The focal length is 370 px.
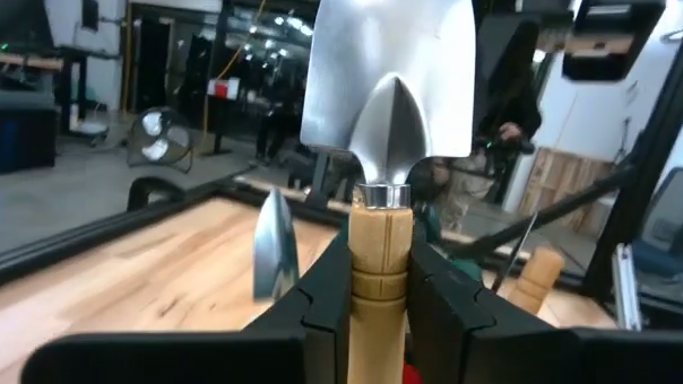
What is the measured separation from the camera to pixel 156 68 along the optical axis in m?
4.455

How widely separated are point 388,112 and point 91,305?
40.5cm

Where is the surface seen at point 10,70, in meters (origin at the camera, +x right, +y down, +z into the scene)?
(-2.667, -0.980, 2.965)

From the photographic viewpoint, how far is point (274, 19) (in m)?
4.462

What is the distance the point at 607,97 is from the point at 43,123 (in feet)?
18.550

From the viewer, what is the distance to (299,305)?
0.218 ft

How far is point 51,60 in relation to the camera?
124.33 inches

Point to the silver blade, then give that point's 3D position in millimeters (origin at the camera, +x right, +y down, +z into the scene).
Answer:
(388,80), at (12, -29, 96)

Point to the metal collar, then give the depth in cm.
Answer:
(383, 197), 9.6 cm

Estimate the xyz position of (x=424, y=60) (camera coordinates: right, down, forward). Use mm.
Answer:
(22, -35, 97)

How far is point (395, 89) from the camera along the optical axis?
0.314 feet

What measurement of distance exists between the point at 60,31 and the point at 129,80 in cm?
93.3

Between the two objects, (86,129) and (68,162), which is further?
(86,129)

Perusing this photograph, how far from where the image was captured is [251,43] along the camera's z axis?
14.656 feet

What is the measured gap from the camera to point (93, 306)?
14.47 inches

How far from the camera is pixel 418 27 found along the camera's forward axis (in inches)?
3.81

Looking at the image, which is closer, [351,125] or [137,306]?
[351,125]

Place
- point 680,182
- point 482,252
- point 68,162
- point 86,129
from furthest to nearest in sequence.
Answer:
point 86,129, point 68,162, point 680,182, point 482,252

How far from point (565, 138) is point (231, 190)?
4.672 meters
